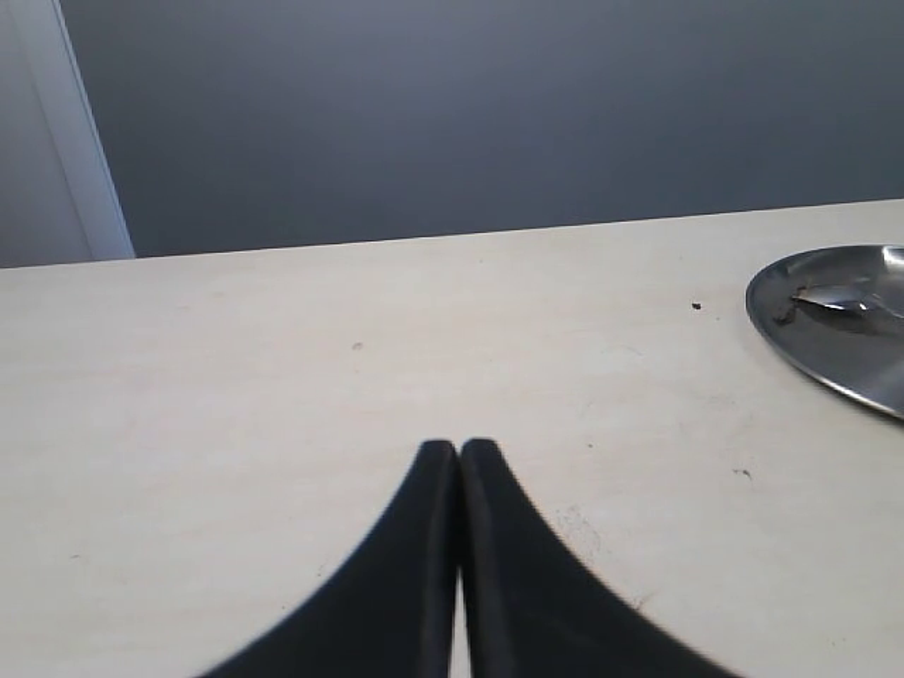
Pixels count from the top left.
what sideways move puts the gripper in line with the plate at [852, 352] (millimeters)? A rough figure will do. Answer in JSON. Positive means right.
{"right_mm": 235}
